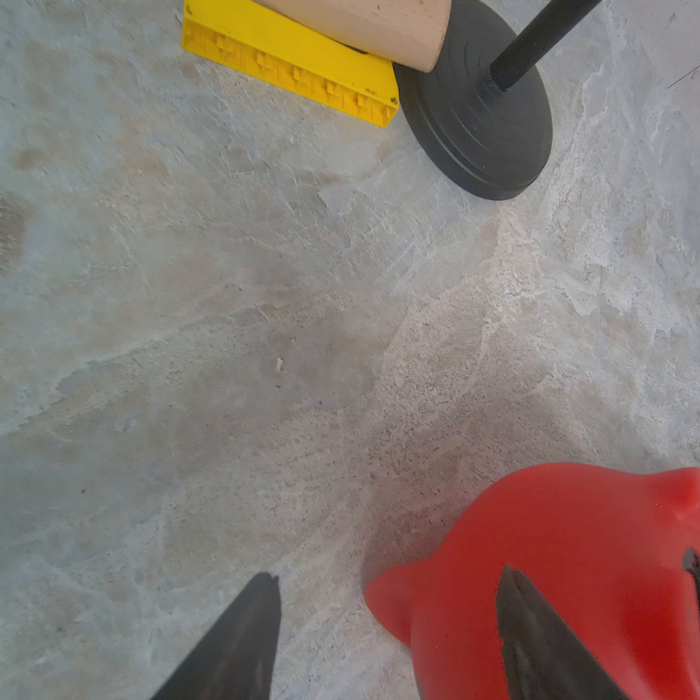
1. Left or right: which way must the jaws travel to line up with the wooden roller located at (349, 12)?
Easy: left.
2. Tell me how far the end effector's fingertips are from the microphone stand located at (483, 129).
215 mm, roughly.
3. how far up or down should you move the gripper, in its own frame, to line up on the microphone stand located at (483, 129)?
It's 90 mm up.
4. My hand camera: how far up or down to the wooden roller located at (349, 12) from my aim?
Should be 131 mm up.
